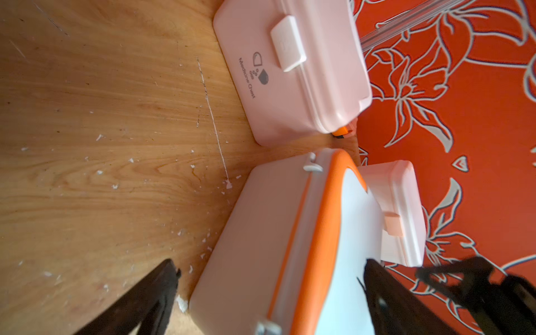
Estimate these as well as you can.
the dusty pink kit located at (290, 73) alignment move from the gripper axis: right: 2.3 cm and up: 7.5 cm
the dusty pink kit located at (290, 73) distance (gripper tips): 20.4 cm
